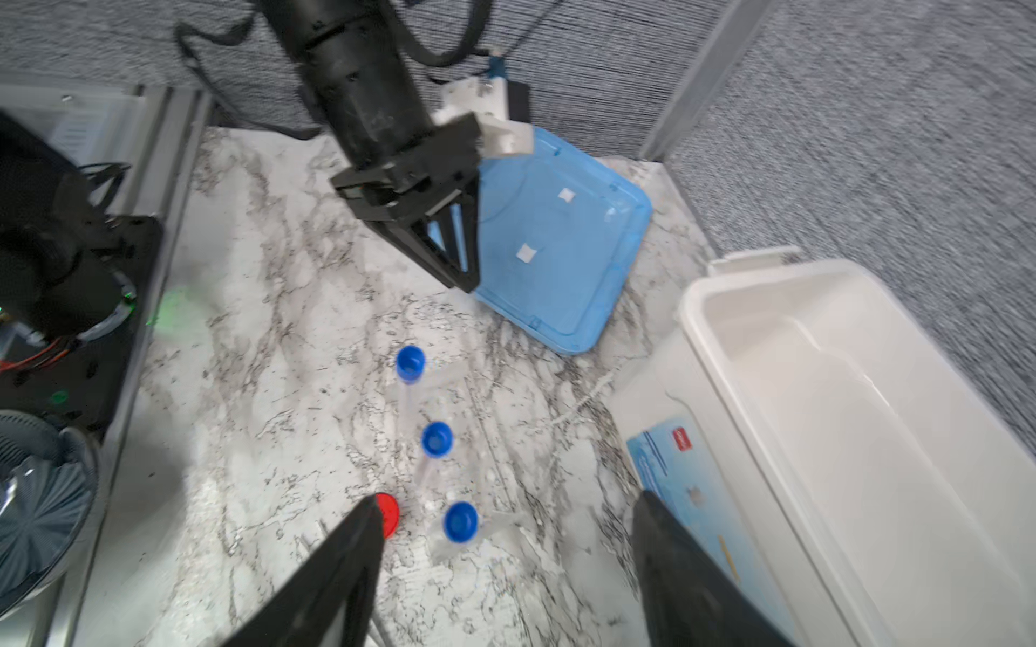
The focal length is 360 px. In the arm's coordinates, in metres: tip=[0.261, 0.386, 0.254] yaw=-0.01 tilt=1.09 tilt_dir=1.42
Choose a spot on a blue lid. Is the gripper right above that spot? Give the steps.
Blue lid: at (462, 517)
Where the gripper would land: (451, 541)
Error right in the picture: about 0.004 m
Error up in the picture: about 0.008 m
Picture right, in the arm's axes = (cos(yaw), sin(yaw)) = (cos(-0.01), sin(-0.01)) = (1.000, -0.010)
Picture up, in the arm's axes = (-sin(yaw), cos(yaw)) = (0.010, 1.000)
Move = error right * picture right + error up * picture up = 0.004 * (1.000, -0.010) + 0.008 * (0.010, 1.000) = (0.004, 0.008) m
Target = tip + move = (0.261, 0.386) + (0.004, 0.008) = (0.265, 0.394) m
Length of the move = sqrt(0.004^2 + 0.008^2) = 0.009 m
Lined up (within 0.02 m)? 0.009 < 0.02, so yes
